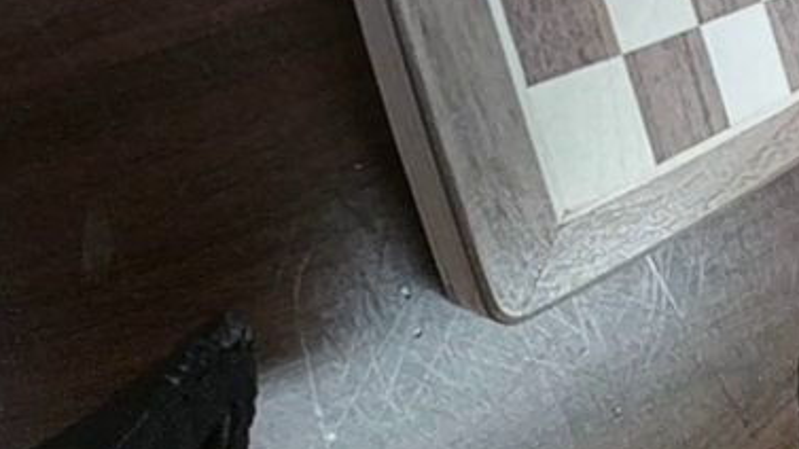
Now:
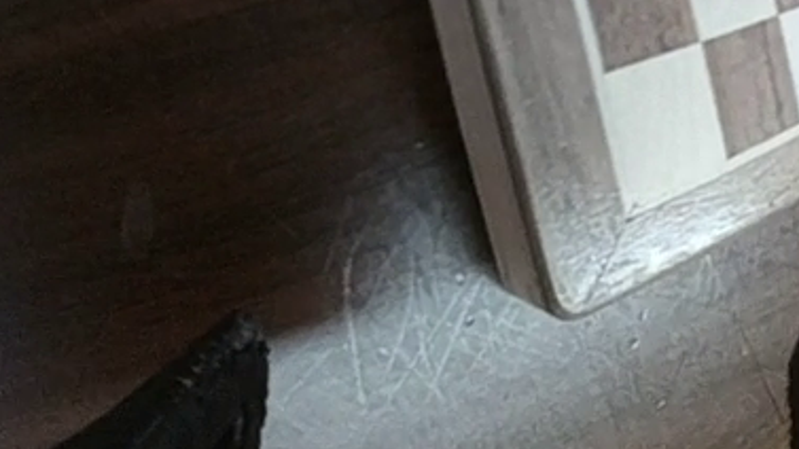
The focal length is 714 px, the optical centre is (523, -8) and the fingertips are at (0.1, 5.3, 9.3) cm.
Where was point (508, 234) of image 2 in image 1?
[446, 245]
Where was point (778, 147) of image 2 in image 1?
[708, 151]
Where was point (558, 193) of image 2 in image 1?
[489, 202]
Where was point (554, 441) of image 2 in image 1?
out of view
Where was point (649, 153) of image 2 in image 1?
[577, 161]
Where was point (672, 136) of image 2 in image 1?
[599, 144]
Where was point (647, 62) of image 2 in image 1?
[569, 75]
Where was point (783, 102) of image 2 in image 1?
[709, 109]
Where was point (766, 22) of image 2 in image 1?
[687, 33]
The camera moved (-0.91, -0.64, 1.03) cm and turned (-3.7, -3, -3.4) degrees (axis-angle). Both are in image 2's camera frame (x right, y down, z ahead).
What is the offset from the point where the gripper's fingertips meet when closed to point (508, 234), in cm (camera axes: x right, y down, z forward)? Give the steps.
Match in image 1: (446, 245)
Lens distortion: small
Corrected for the turn = (446, 245) rotated by (3.7, 3, 3.4) degrees = (472, 189)
Parallax in y = 189 − 234 = -45 px
Pixels from centre = 189 − (-8) = 197 px
Depth = (focal length × move down − pixels from centre × move ahead) ÷ parallax = (714 × (-0.64) − 197 × 1.03) ÷ (-45) = (-456.96 − 202.91) ÷ (-45) = -659.87 ÷ (-45) = 14.7 cm
Right of the camera ≈ -0.3 cm
Down from the camera ≈ 5.2 cm
Offset = (right, down, depth) − fingertips = (-0.3, 5.2, 14.7) − (0.1, 5.3, 9.3) = (-0.4, -0.1, 5.4) cm
Between the fingers? no
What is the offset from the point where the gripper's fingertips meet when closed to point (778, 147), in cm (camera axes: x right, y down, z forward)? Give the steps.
Match in image 1: (708, 151)
Lens distortion: too large to triangulate
Depth ≈ 18.0 cm
Right of the camera ≈ 6.8 cm
Down from the camera ≈ 4.1 cm
Offset = (right, down, depth) − fingertips = (6.8, 4.1, 18.0) − (0.1, 5.3, 9.3) = (6.7, -1.2, 8.7) cm
Between the fingers? no
